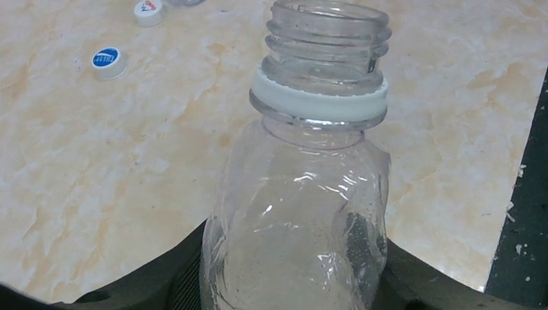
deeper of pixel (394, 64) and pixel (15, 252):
pixel (394, 64)
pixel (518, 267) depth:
240 mm
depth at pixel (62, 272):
271 mm
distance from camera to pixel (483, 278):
226 mm
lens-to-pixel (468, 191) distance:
258 mm
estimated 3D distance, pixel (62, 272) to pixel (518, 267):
309 mm
